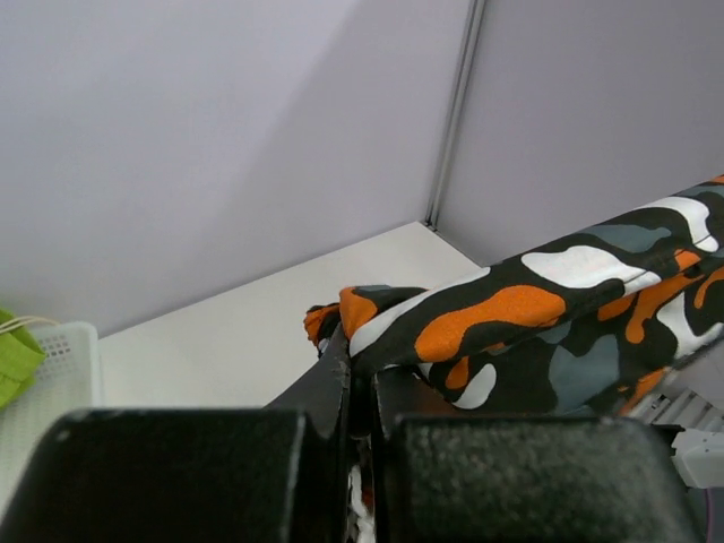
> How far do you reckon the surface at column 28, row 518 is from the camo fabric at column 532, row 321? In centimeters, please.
About 10.4 centimeters
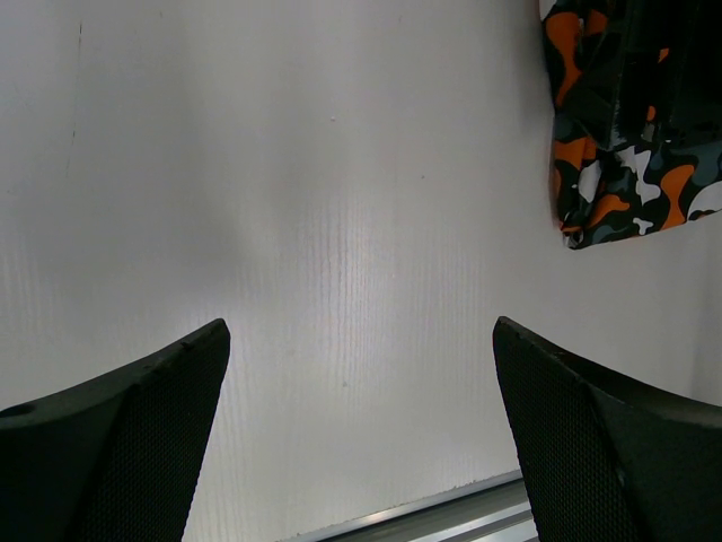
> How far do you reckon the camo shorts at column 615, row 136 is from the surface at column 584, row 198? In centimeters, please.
About 6.0 centimeters
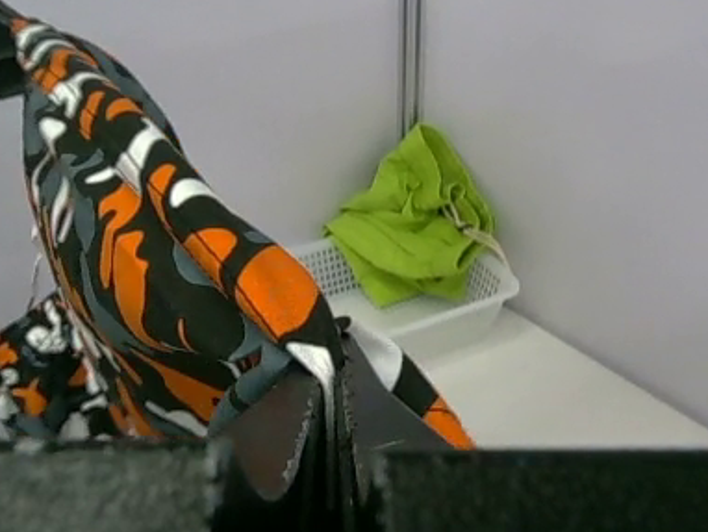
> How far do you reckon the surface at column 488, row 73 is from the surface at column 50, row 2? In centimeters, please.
About 58.6 centimeters
